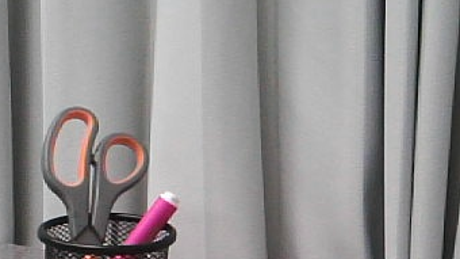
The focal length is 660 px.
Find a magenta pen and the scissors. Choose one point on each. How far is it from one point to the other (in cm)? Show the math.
Magenta pen: pixel (157, 216), depth ~ 46.3 cm
Scissors: pixel (88, 197), depth ~ 48.0 cm
Offset across the image ~ 5.4 cm
Depth offset = 48.0 - 46.3 = 1.7 cm
Straight-line distance = sqrt(offset across the image**2 + depth offset**2) = sqrt(5.4**2 + 1.7**2) = 5.7 cm
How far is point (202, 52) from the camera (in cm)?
62.6
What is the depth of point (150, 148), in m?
0.679
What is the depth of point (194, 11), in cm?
62.7
